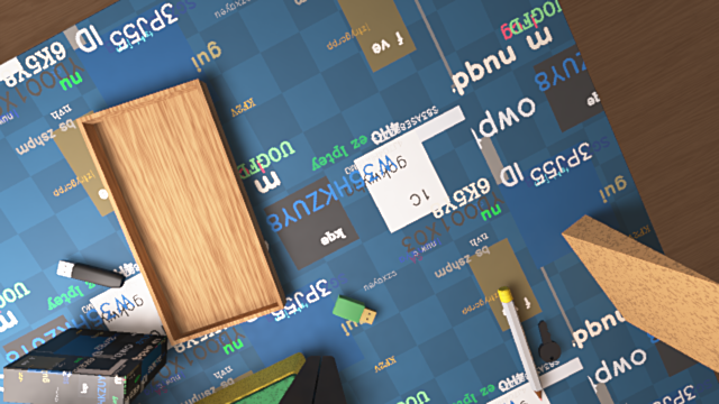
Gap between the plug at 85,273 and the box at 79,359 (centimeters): 4.1 cm
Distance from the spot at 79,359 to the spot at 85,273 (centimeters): 7.0 cm
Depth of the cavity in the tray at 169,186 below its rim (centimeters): 1.2 cm
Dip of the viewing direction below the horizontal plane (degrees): 83°
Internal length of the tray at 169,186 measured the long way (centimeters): 19.4 cm
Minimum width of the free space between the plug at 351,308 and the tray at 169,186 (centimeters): 4.2 cm
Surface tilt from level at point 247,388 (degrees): 90°
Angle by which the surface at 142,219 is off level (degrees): 0°
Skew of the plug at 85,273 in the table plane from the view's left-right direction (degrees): 16°
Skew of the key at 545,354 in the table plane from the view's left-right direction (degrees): 74°
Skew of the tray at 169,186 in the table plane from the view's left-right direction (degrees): 72°
